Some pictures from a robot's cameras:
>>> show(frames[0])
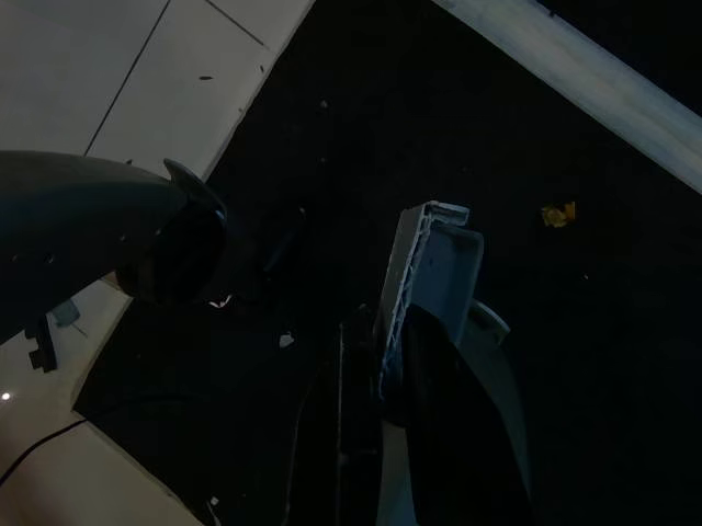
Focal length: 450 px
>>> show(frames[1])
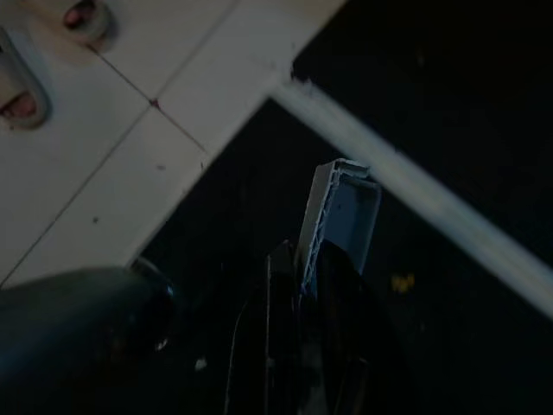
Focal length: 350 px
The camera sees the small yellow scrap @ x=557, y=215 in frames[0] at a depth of 573 mm.
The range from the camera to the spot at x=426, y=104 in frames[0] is 595 mm.
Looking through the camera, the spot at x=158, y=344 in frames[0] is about 735 mm away.
